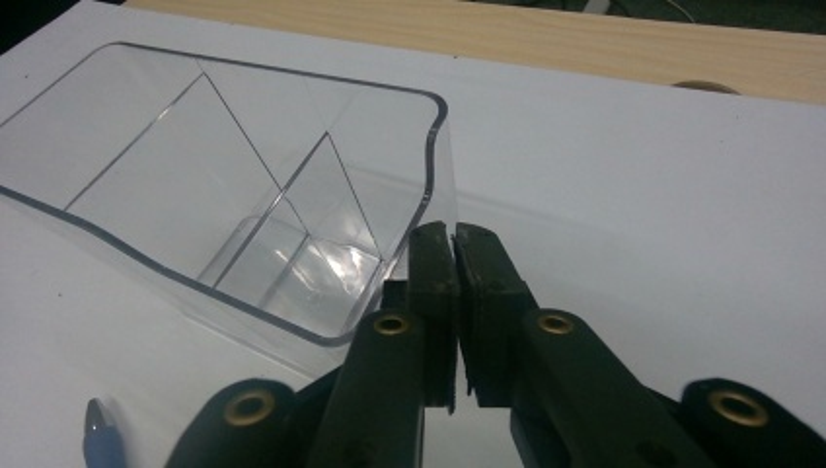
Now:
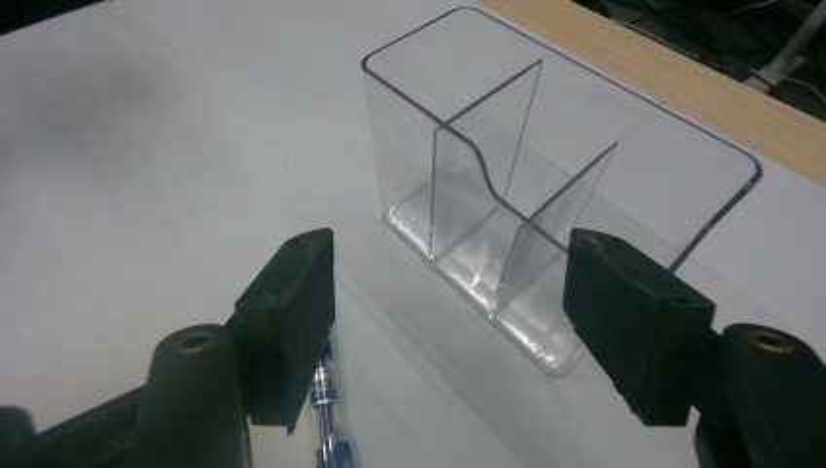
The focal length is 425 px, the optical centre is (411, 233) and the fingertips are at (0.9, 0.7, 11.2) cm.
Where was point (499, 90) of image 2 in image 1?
[147, 130]
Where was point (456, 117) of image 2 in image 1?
[79, 196]
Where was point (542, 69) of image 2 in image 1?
[212, 79]
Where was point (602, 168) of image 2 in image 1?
[334, 150]
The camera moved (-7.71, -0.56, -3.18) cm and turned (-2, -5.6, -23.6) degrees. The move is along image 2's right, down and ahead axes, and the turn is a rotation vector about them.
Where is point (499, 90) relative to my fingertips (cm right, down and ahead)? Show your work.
Same point in image 1: (147, 130)
Lens distortion: small
With the camera's turn undone = (147, 130) rotated by (2, 5.6, 23.6) degrees = (260, 34)
Parallax in x = 260 - 499 = -239 px
Pixels from centre = 260 - 411 = -151 px
Depth = (focal length × move right - pixels from centre × move ahead) / parallax = (425 × (-7.71) - (-151) × (-3.18)) / (-239) = (-3276.75 - 480.18) / (-239) = -3756.93 / (-239) = 15.7 cm
Right of the camera = (x - centre x) × depth / focal length = (499 - 411) × 15.7 / 425 = 3.3 cm
Down from the camera = (y - centre y) × depth / focal length = (90 - 233) × 15.7 / 425 = -5.3 cm
Offset = (right, down, depth) - fingertips = (3.3, -5.3, 15.7) - (0.9, 0.7, 11.2) = (2.4, -6.0, 4.5) cm
Between the fingers? no
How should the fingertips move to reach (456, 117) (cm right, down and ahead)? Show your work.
Same point in image 1: (79, 196)
Lens distortion: small
With the camera's turn undone = (79, 196) rotated by (2, 5.6, 23.6) degrees = (180, 69)
Parallax in x = 180 - 456 = -276 px
Pixels from centre = 180 - 411 = -231 px
Depth = (focal length × move right - pixels from centre × move ahead) / parallax = (425 × (-7.71) - (-231) × (-3.18)) / (-276) = (-3276.75 - 734.58) / (-276) = -4011.33 / (-276) = 14.5 cm
Right of the camera = (x - centre x) × depth / focal length = (456 - 411) × 14.5 / 425 = 1.5 cm
Down from the camera = (y - centre y) × depth / focal length = (117 - 233) × 14.5 / 425 = -4.0 cm
Offset = (right, down, depth) - fingertips = (1.5, -4.0, 14.5) - (0.9, 0.7, 11.2) = (0.6, -4.7, 3.3) cm
Between the fingers? no
